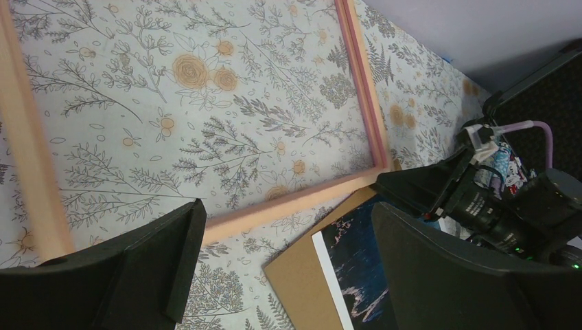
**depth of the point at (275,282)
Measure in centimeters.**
34.9 cm

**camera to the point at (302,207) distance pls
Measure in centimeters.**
37.8 cm

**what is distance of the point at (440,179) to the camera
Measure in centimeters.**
38.2 cm

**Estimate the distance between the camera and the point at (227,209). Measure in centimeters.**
33.1 cm

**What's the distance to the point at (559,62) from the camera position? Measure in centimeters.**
55.9 cm

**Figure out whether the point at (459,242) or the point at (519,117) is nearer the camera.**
The point at (459,242)

